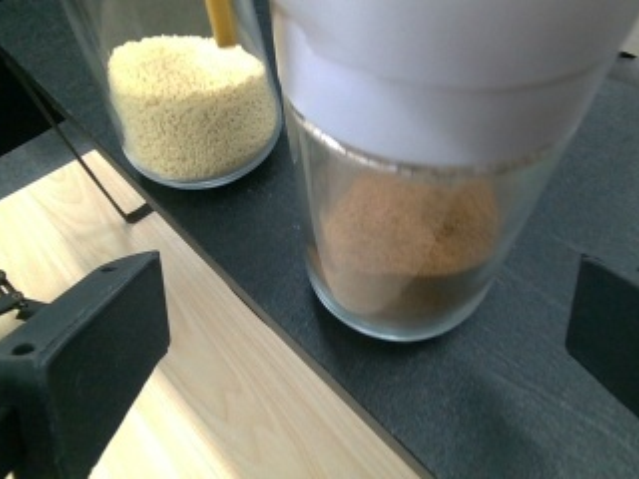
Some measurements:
**Question:** What depth would a depth sensor at the camera report for the brown jar at (414, 248) (metres)? Reply in plain English.
**Answer:** Somewhere near 0.097 m.

**Question:** Need depth of the black counter at (544, 248) from the camera. Report lengths in metres. Reply in plain English.
**Answer:** Looks like 0.162 m.

**Question:** Give me the depth of the yellow jar at (188, 98). Report lengths in metres. Reply in plain English.
**Answer:** 0.150 m, roughly.

**Question:** Tell me the distance from the viewpoint to the wood counter at (204, 398). Report lengths in metres. Reply in plain English.
**Answer:** Somewhere near 0.339 m.

**Question:** I need to know which is nearer the camera, the surface at (58, 68) or the surface at (616, 394). Reply in plain English.
**Answer:** The surface at (616, 394) is closer to the camera.

**Question:** I need to know if the surface at (160, 182) is closer than 0.1 m to the camera.
**Answer:** Nope.

**Question:** Looking at this photo, what's the depth of the surface at (56, 340) (metres)? Reply in plain English.
**Answer:** Its depth is about 0.062 m.

**Question:** Camera-to-surface at (442, 122) range (metres)? Reply in plain English.
**Answer:** That's 0.071 m.

